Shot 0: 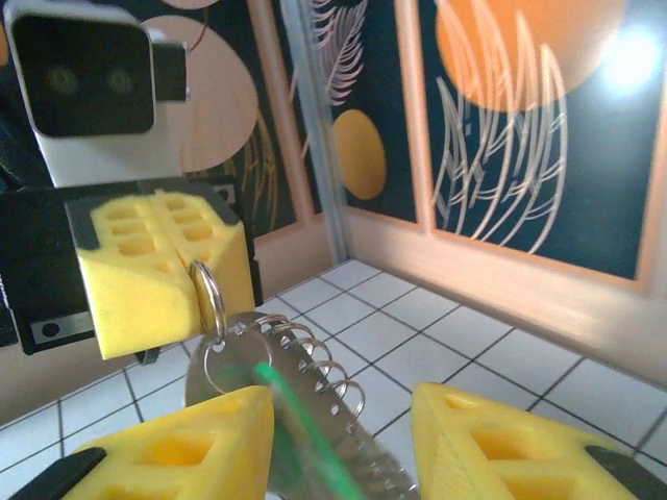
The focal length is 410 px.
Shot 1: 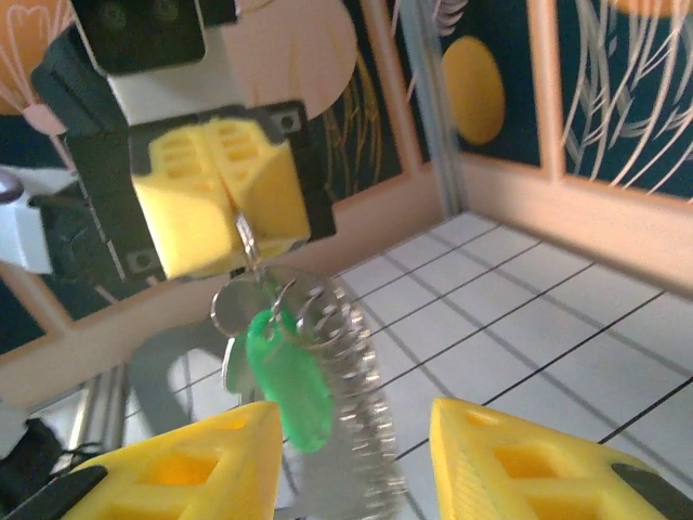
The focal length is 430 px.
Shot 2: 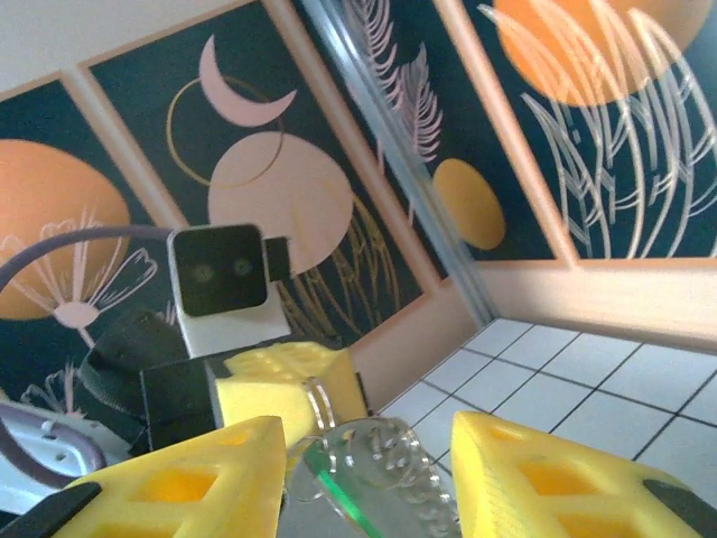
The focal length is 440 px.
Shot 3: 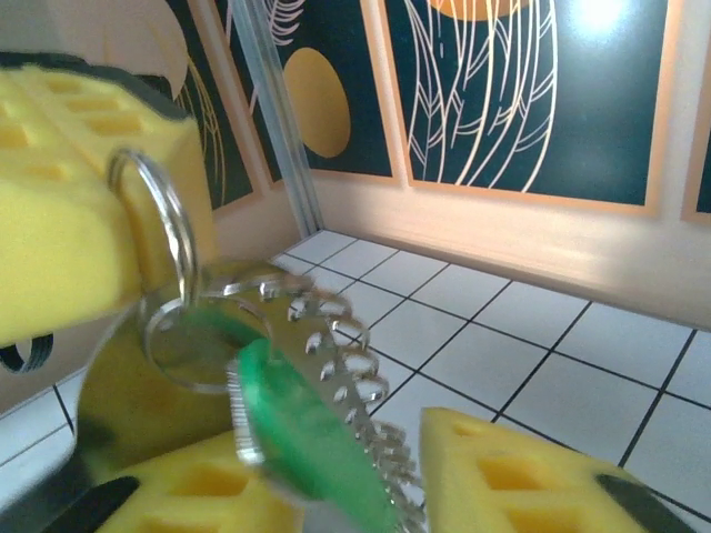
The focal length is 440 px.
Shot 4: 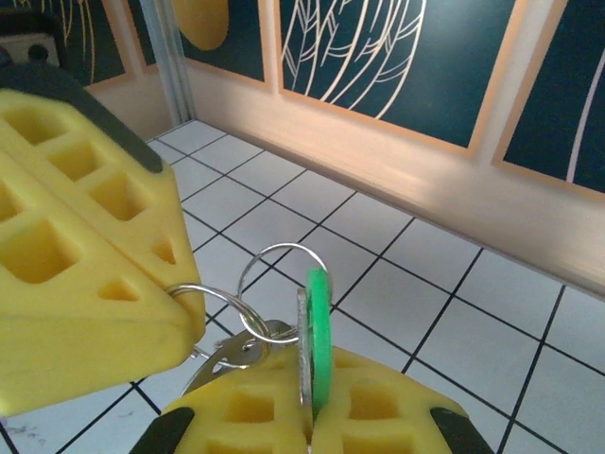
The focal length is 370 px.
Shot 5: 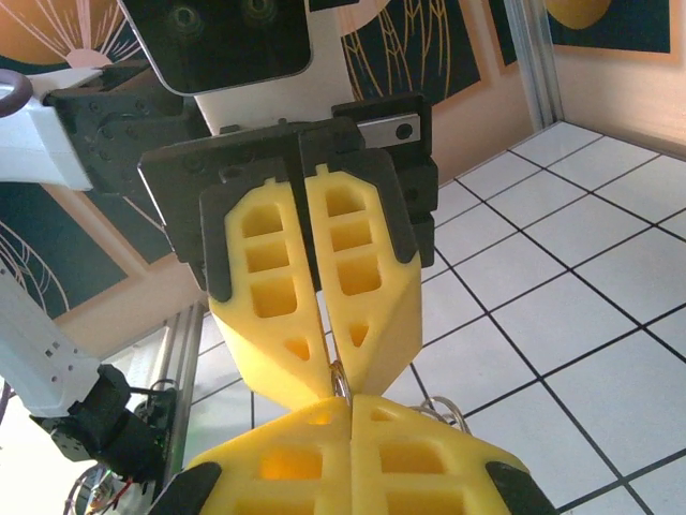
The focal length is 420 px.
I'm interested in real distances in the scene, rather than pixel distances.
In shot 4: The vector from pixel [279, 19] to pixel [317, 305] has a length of 580 mm.
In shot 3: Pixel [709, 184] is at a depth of 396 mm.
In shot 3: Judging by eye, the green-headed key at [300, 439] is 63 mm from the camera.
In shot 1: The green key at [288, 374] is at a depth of 151 mm.
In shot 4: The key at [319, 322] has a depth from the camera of 60 mm.
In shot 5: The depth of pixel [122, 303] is 774 mm.
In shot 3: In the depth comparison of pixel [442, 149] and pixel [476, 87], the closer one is pixel [476, 87].
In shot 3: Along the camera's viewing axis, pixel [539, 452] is 70 mm out.
